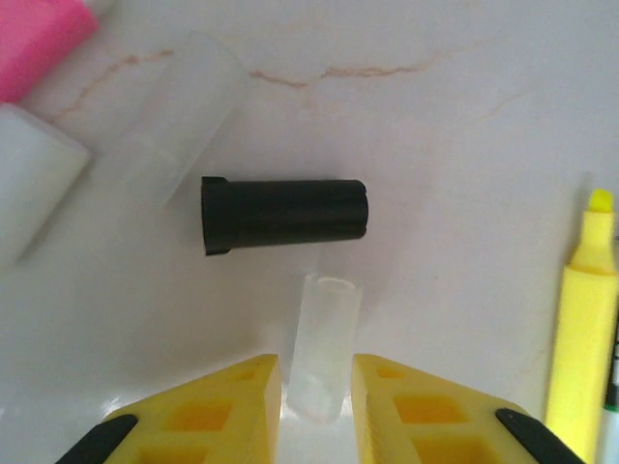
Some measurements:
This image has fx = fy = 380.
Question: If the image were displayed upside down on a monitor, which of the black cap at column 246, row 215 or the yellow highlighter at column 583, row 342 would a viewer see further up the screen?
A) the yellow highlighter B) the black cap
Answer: A

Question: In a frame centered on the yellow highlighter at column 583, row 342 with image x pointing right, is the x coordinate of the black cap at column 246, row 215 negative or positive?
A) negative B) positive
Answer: A

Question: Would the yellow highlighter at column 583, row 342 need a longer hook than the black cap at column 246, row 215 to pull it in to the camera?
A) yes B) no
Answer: A

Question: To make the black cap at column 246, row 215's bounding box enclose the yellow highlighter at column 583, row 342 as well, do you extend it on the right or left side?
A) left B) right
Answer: B

